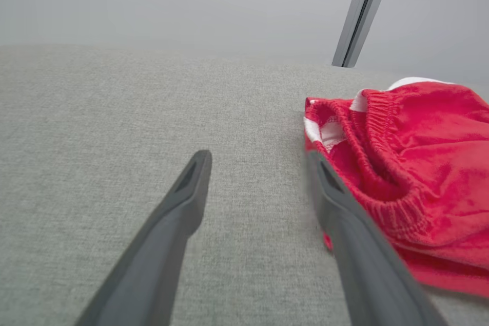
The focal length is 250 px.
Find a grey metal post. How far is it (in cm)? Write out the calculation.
Location: (353, 38)
Edges: (349, 8), (373, 18)
Size in the image = sqrt((373 - 349)^2 + (18 - 8)^2) = 26 px
Actual size ≈ 6.3 cm
Depth = focal length * actual size / size in the image = 250 * 6.3 / 26 = 60.6 cm
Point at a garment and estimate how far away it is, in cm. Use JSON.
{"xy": [446, 178], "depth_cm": 13.4}
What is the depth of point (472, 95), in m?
0.197
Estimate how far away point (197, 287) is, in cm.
12.0
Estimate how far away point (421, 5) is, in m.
0.577
